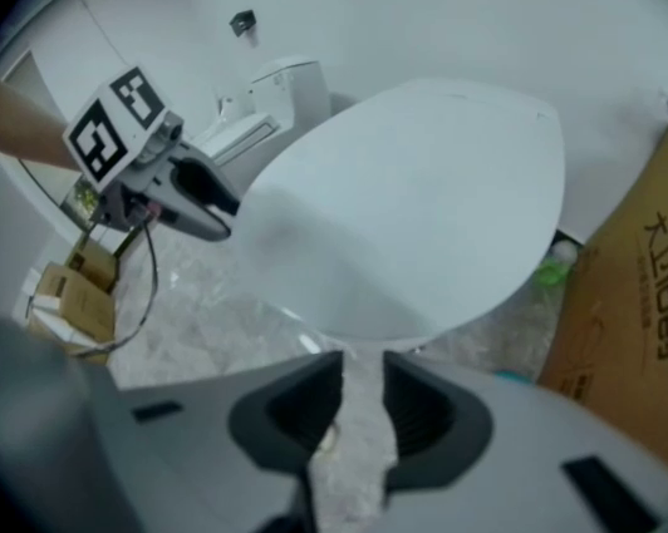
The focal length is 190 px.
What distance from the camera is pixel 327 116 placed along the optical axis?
71.2 centimetres

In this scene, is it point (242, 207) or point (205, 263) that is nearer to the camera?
point (242, 207)

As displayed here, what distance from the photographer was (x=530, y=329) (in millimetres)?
387

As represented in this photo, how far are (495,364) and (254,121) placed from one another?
120.7 cm

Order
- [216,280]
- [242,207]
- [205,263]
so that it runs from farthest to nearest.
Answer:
[205,263] > [216,280] > [242,207]

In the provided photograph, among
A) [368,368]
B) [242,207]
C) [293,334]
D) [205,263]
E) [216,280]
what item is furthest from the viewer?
[205,263]

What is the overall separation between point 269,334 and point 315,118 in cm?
88.9

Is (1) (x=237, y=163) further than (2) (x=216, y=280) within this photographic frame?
No

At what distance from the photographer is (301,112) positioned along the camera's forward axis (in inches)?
25.21

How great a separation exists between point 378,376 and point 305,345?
247 mm

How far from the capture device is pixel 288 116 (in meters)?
0.659

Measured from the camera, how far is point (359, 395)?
0.471 metres

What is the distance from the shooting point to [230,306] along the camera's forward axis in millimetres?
758

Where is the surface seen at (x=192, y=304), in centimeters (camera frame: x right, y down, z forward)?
(-70.0, 18.6, 83.5)

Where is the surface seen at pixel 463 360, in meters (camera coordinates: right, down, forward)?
(0.366, 0.279, 0.435)

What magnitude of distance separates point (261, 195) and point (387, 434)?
61.4cm

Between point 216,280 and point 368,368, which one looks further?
point 216,280

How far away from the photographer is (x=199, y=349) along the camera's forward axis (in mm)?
695

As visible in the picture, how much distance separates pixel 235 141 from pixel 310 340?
2.444 ft

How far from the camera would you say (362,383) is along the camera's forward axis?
1.593ft

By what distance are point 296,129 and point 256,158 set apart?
205 mm

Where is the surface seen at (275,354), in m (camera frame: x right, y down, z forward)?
(-0.201, 0.295, 0.603)

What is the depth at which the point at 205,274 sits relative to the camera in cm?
91.6
